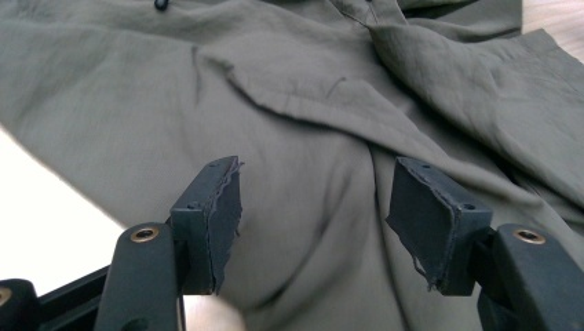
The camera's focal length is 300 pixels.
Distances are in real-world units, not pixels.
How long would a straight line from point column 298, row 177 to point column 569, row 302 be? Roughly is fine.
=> approximately 0.10 m
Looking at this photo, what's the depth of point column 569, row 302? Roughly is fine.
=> approximately 0.05 m
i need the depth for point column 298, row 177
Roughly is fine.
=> approximately 0.13 m
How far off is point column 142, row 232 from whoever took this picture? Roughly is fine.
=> approximately 0.07 m
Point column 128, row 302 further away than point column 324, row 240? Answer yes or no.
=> no
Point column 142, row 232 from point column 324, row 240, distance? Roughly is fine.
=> approximately 0.07 m
